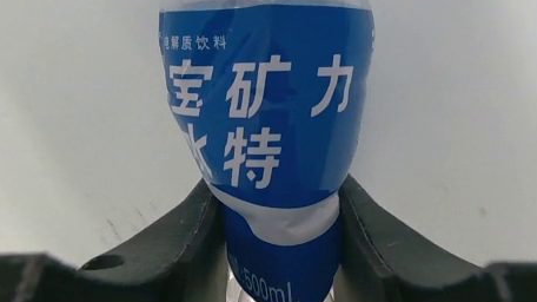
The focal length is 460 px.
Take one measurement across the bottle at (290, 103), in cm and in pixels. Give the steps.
Physical size ≈ 4.6 cm
Endpoints: (170, 103), (363, 103)
Size in pixels = 363 - 170 = 193 px
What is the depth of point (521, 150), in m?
0.159
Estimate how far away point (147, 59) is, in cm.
17.2
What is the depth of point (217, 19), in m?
0.095
